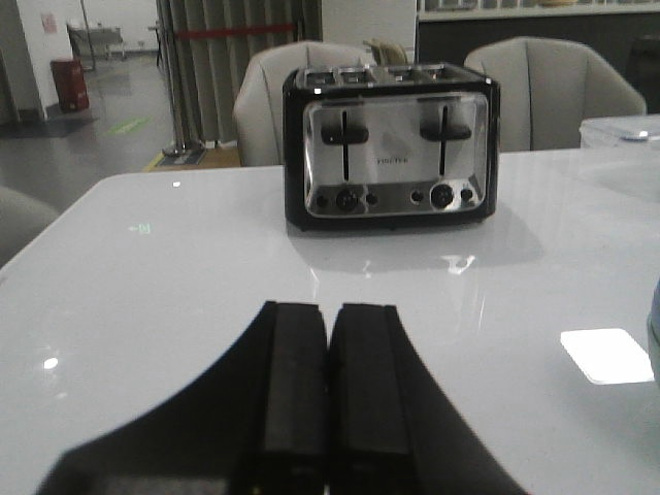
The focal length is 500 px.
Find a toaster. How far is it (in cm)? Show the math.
Location: (390, 146)
Endpoints: (284, 148), (497, 143)
Span in pixels = √((497 − 284)² + (148 − 143)²) = 213 px
Actual span ≈ 25.3 cm
Depth = focal length × actual span ÷ span in pixels = 500 × 25.3 ÷ 213 = 59.4 cm
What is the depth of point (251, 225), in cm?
67.8
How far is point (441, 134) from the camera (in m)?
0.582
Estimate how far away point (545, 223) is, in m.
0.653
